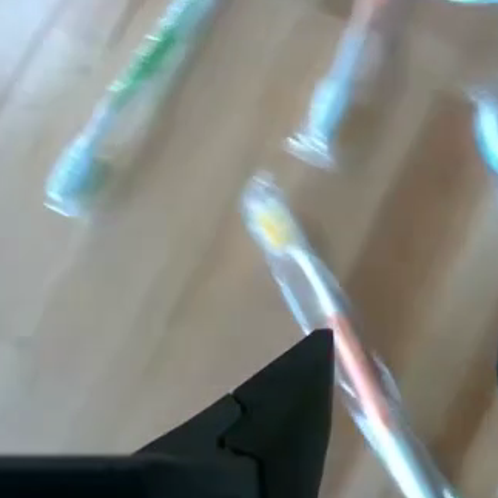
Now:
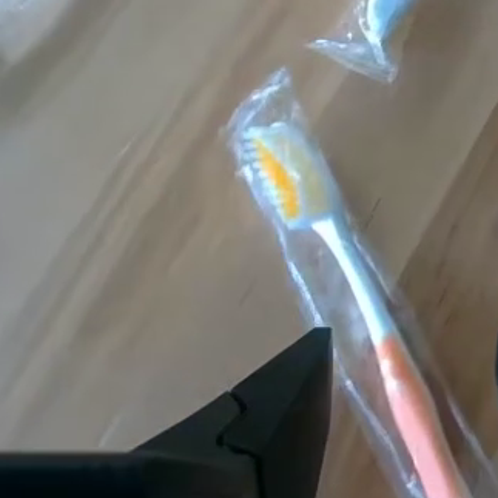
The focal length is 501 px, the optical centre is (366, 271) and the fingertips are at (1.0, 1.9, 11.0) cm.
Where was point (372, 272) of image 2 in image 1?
[325, 279]
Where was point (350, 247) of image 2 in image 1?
[312, 265]
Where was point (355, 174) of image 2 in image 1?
[315, 222]
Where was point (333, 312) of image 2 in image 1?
[305, 303]
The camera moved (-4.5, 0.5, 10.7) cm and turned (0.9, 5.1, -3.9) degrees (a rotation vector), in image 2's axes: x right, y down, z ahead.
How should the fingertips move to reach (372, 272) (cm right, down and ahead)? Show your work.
Same point in image 1: (325, 279)
Lens distortion: small
Without the rotation = (325, 279) rotated by (-0.9, -5.1, 3.9) degrees = (279, 283)
Disparity in x = 279 - 372 = -93 px
Pixels from centre = 279 - 366 = -87 px
Depth = (focal length * move right - pixels from centre * move ahead) / disparity = (501 * (-4.5) - (-87) * 10.7) / (-93) = (-2254.5 - (-930.9)) / (-93) = -1323.6 / (-93) = 14.2 cm
Right of the camera = (x - centre x) * depth / focal length = (372 - 366) * 14.2 / 501 = 0.2 cm
Down from the camera = (y - centre y) * depth / focal length = (272 - 271) * 14.2 / 501 = 0.0 cm
From the fingertips = (right, down, depth) - fingertips = (0.2, 0.0, 14.2) - (1.0, 1.9, 11.0) = (-0.8, -1.9, 3.2) cm
Between the fingers? no
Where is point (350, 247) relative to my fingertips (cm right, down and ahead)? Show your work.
Same point in image 1: (312, 265)
Lens distortion: small
Without the rotation = (312, 265) rotated by (-0.9, -5.1, 3.9) degrees = (267, 268)
Disparity in x = 267 - 350 = -83 px
Pixels from centre = 267 - 366 = -99 px
Depth = (focal length * move right - pixels from centre * move ahead) / disparity = (501 * (-4.5) - (-99) * 10.7) / (-83) = (-2254.5 - (-1059.3)) / (-83) = -1195.2 / (-83) = 14.4 cm
Right of the camera = (x - centre x) * depth / focal length = (350 - 366) * 14.4 / 501 = -0.5 cm
Down from the camera = (y - centre y) * depth / focal length = (247 - 271) * 14.4 / 501 = -0.7 cm
From the fingertips = (right, down, depth) - fingertips = (-0.5, -0.7, 14.4) - (1.0, 1.9, 11.0) = (-1.5, -2.6, 3.4) cm
Between the fingers? no
